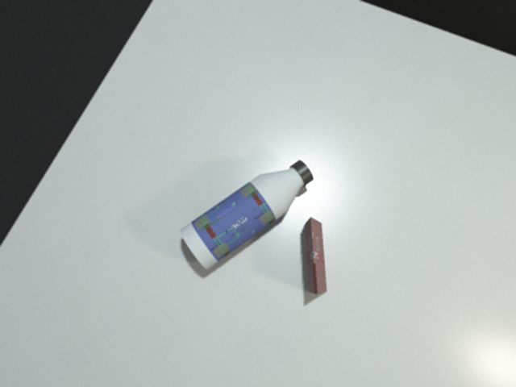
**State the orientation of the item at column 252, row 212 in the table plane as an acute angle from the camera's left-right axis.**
36 deg

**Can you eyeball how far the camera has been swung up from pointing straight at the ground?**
14 deg

